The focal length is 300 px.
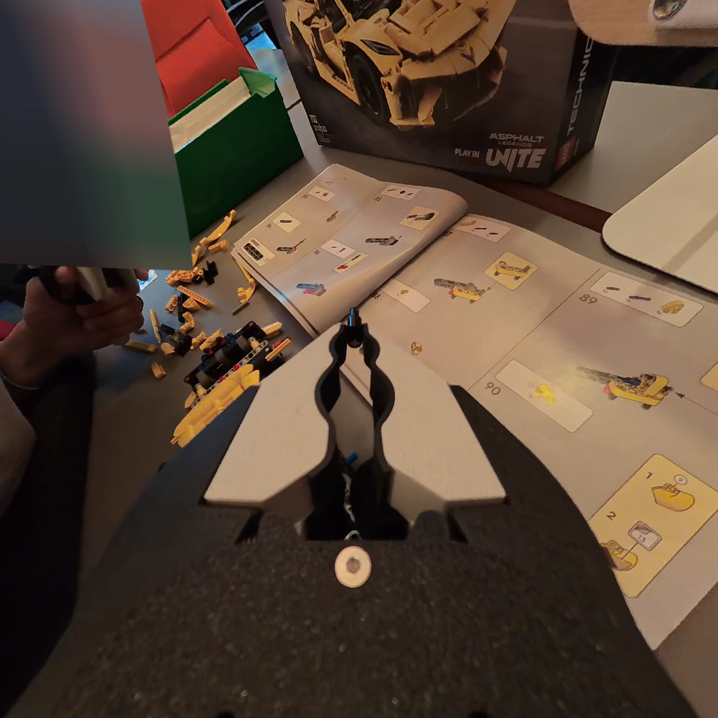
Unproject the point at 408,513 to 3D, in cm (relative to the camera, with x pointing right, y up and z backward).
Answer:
(1.2, -3.8, -7.4)

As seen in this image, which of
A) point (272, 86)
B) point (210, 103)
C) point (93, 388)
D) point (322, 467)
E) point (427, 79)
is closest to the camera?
point (322, 467)

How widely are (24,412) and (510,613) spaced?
54.3cm

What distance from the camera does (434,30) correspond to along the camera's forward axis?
248 mm

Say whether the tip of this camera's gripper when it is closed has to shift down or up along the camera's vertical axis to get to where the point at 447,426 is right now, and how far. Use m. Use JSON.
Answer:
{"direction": "down", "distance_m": 0.033}

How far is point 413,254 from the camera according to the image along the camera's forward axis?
278 mm

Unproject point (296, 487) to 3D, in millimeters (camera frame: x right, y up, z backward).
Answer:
(-14, -28, -66)

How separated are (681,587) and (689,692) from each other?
0.036m

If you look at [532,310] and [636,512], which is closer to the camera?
[636,512]

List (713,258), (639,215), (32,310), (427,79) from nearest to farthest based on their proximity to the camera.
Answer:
(713,258) < (639,215) < (427,79) < (32,310)

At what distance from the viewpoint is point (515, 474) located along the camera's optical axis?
6.9cm

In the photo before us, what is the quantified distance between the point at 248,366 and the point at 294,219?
0.278 meters

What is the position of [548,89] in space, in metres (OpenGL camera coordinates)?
(0.139, 0.198, -0.221)

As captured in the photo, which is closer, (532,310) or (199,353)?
(532,310)

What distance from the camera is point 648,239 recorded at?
212 mm

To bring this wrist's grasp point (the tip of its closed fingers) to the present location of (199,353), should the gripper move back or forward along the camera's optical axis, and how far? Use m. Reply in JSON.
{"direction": "forward", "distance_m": 0.189}

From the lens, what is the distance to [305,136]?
54.1cm

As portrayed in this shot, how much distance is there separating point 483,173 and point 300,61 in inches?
11.51

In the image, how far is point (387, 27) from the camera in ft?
0.904

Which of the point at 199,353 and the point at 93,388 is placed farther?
the point at 93,388

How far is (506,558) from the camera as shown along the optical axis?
5.4 centimetres

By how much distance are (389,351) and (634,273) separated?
210mm

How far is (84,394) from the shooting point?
1.201 feet

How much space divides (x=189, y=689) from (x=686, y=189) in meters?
0.359

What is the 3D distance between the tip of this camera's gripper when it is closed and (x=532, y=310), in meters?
0.143

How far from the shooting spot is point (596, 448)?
0.166 metres

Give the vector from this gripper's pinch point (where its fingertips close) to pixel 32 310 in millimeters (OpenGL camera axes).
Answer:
(-334, 35, -157)
